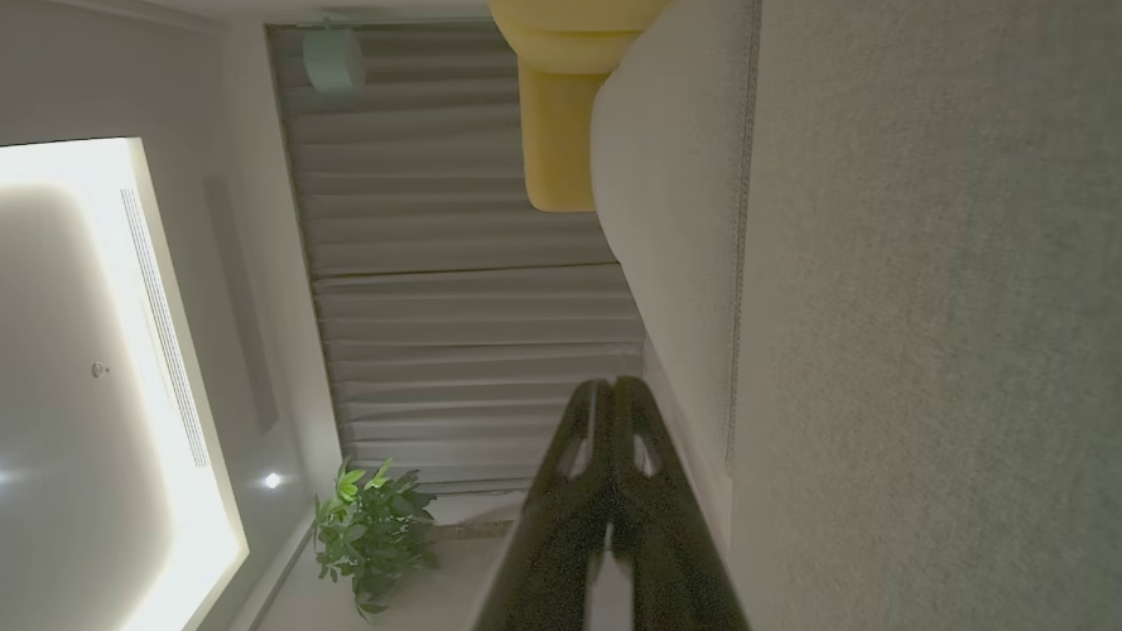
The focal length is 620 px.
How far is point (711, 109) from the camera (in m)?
0.577
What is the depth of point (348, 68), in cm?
299.6
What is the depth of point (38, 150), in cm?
209.1
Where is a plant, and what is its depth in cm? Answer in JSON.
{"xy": [371, 520], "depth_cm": 340.7}
